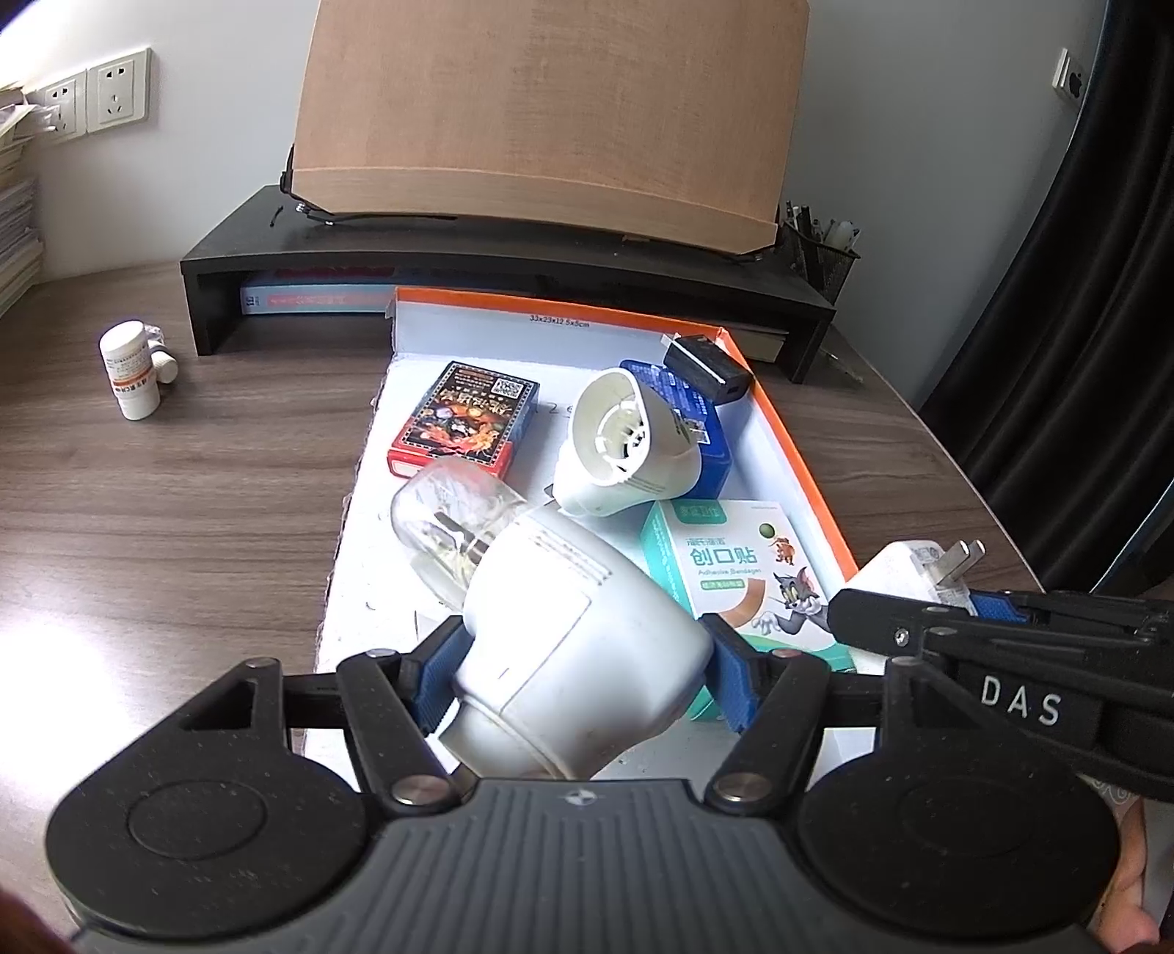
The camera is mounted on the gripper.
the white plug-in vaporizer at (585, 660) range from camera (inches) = 4
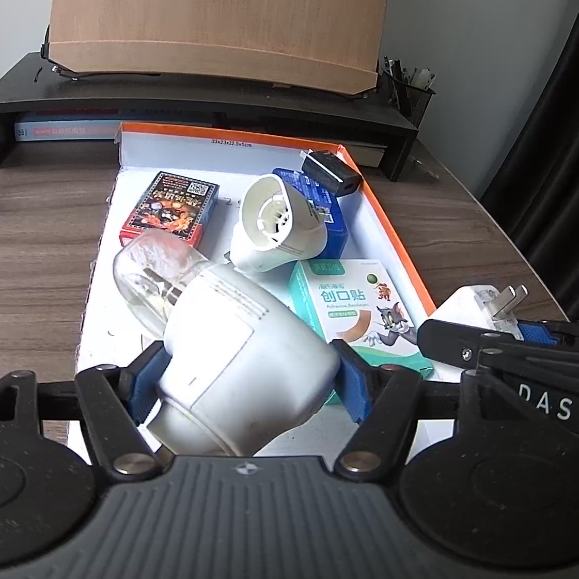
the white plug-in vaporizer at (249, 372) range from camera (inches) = 4
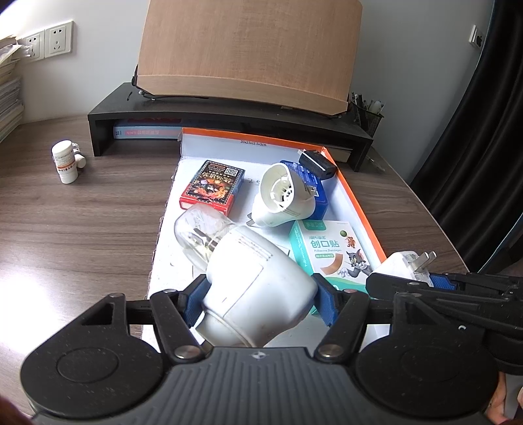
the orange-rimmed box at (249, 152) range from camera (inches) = 15
